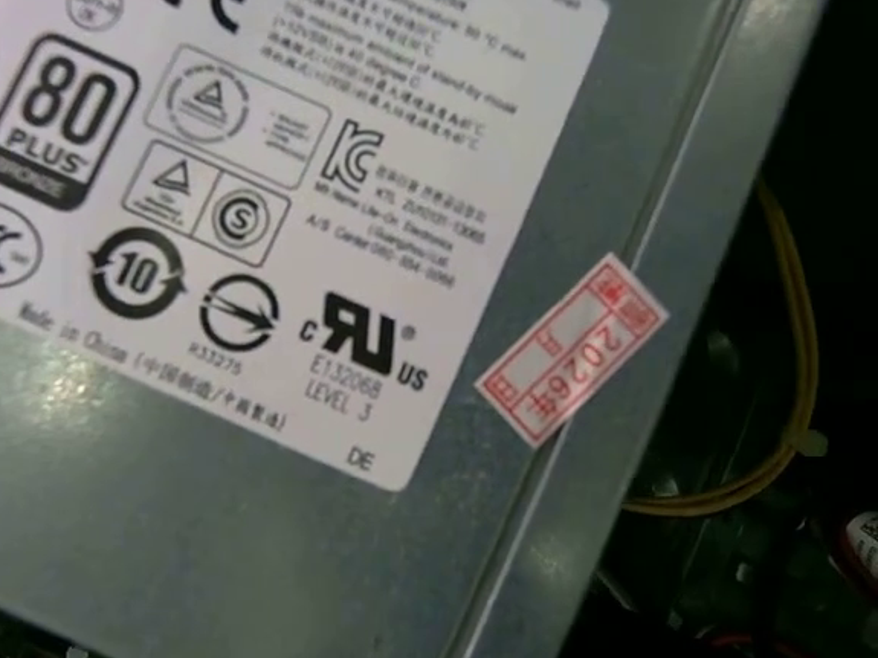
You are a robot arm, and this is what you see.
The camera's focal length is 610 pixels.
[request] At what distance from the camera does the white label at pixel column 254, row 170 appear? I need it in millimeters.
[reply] approx. 47mm
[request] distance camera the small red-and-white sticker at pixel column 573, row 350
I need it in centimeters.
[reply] approx. 5cm
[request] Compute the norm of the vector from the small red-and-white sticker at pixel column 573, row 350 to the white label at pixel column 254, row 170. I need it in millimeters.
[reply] approx. 29mm
